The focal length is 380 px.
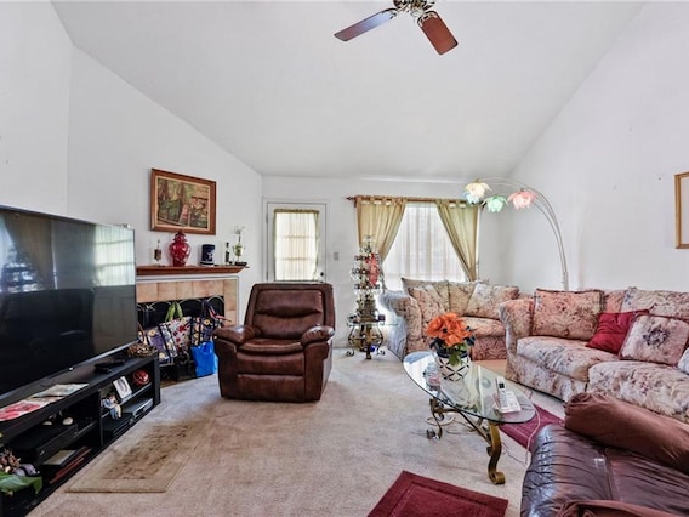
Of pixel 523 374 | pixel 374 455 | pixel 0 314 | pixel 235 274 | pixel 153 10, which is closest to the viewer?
pixel 0 314

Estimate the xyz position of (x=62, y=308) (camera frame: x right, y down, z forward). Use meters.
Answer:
(-1.62, 0.29, 2.18)

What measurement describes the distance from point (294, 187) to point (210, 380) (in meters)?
2.81

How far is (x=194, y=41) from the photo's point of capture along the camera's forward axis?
10.4 ft

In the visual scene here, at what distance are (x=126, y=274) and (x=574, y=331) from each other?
3846 mm

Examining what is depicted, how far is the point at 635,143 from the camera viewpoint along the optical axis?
3.45 meters

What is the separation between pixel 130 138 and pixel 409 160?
10.7 feet

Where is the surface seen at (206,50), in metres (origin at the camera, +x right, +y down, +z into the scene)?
(-1.18, -1.79, 3.25)

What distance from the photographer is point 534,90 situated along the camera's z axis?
4.01 m

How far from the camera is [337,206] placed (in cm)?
540

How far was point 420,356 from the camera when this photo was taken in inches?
121

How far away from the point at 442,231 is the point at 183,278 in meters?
3.58

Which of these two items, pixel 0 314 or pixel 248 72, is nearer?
pixel 0 314

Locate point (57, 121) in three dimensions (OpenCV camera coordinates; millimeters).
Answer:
(-2325, -1106, 3087)

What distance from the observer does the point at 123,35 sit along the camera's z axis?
3100 millimetres

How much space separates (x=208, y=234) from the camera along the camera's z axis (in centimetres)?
438

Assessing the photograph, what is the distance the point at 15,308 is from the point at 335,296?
384 cm

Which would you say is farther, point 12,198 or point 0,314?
point 12,198

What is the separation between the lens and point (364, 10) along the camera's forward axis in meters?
3.00

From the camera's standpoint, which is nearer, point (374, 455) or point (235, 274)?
point (374, 455)

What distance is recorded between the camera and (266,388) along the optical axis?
312cm

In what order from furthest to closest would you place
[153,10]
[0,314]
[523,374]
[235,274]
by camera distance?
[235,274] → [523,374] → [153,10] → [0,314]

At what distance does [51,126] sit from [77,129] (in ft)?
0.95
